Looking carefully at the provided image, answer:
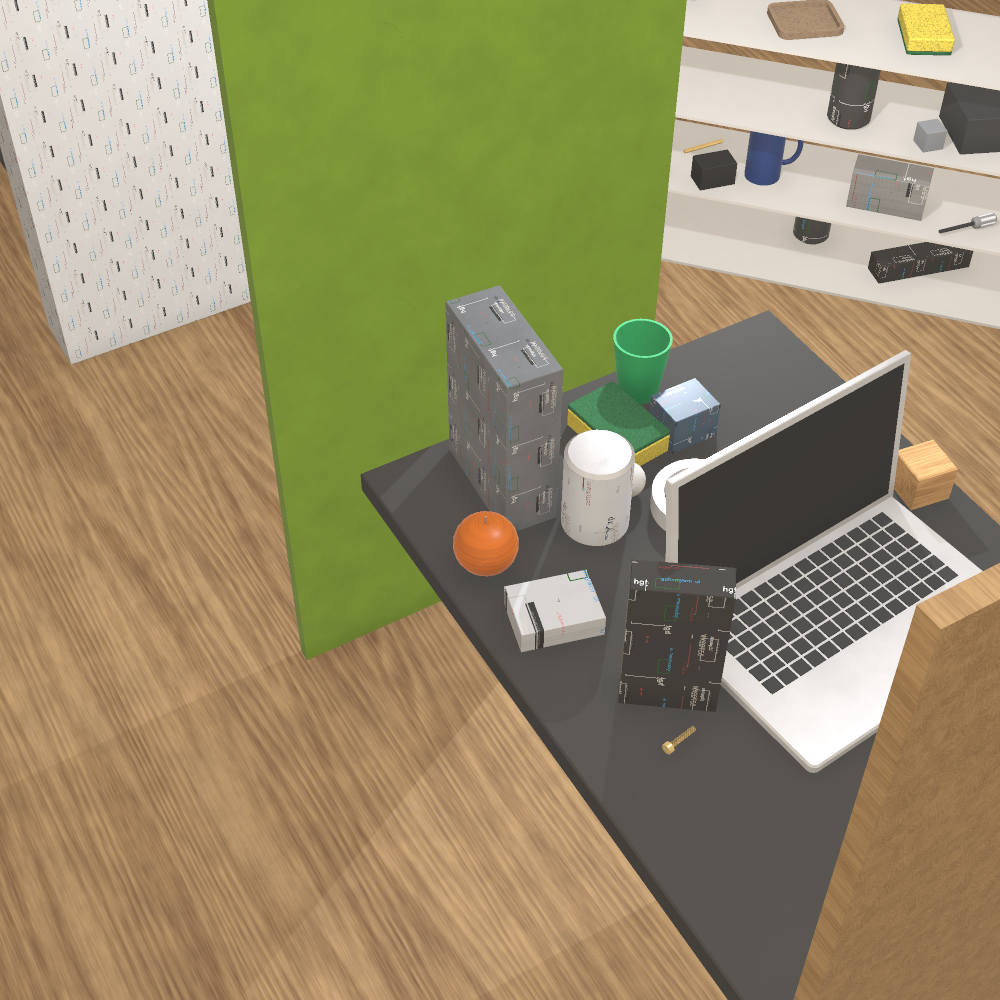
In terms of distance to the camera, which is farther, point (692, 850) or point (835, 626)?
point (835, 626)

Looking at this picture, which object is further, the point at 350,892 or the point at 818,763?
the point at 350,892

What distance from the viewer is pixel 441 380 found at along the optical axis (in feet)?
6.90

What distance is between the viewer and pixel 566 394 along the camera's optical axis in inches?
73.02

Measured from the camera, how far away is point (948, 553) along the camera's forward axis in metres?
1.67

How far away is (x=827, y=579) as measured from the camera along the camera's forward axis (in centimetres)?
164.6

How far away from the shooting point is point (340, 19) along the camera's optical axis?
1654 millimetres

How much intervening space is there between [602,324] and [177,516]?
80.1cm

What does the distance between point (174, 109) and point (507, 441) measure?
4.096ft

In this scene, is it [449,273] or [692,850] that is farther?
[449,273]

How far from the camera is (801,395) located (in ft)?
6.09

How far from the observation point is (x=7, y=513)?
2553mm

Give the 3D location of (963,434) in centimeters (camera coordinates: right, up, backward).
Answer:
(79.2, 11.2, -268.7)

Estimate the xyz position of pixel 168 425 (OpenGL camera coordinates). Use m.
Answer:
(-0.568, 0.128, -2.694)

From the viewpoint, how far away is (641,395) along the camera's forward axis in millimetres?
1830

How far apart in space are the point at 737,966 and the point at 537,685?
0.34m

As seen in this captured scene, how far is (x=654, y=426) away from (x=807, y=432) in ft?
0.81
